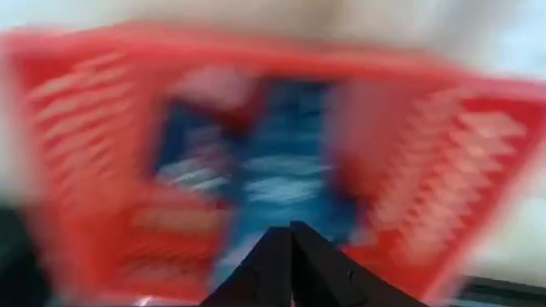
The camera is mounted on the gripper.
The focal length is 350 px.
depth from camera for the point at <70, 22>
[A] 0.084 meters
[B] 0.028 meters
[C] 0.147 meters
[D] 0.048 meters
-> C
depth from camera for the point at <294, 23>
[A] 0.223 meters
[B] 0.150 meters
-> B
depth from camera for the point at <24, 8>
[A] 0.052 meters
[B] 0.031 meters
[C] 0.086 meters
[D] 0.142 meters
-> D
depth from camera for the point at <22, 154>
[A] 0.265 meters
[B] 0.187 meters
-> B
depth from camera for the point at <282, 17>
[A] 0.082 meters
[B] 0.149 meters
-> B
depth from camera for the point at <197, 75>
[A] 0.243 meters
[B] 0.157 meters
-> B
